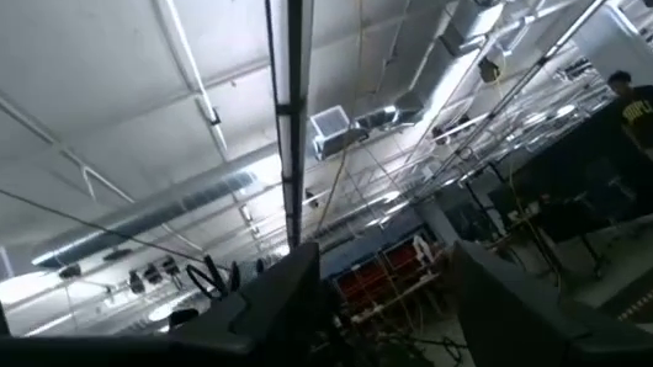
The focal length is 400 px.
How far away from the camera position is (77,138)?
2.33 meters

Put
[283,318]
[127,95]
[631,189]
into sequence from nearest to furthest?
[283,318], [127,95], [631,189]

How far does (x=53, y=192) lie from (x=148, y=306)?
1.86m

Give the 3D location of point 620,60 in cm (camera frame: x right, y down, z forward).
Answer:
(281.0, -117.4, 365.5)

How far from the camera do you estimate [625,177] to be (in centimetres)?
370.4

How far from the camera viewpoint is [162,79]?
2.28 meters

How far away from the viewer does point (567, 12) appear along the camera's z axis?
345.1 cm

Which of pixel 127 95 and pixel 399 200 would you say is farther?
pixel 399 200

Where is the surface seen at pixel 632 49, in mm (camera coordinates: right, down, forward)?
(2881, -1260, 3591)

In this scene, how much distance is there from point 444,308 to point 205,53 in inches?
127.52

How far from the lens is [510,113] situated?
14.107 ft

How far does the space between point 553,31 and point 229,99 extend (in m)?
2.99

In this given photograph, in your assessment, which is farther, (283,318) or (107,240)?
(107,240)

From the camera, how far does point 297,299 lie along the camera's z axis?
79 millimetres

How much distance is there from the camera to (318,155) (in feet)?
11.30

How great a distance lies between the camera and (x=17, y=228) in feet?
8.92

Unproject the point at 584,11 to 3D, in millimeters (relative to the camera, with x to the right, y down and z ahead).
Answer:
(2246, -1497, 3354)

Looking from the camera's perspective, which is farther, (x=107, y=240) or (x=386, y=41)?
(x=107, y=240)

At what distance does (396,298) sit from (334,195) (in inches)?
49.59

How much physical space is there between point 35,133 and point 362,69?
2.06 m

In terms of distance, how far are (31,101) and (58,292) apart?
2288mm

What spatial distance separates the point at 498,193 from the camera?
4.25 metres

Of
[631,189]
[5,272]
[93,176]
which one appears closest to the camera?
[93,176]
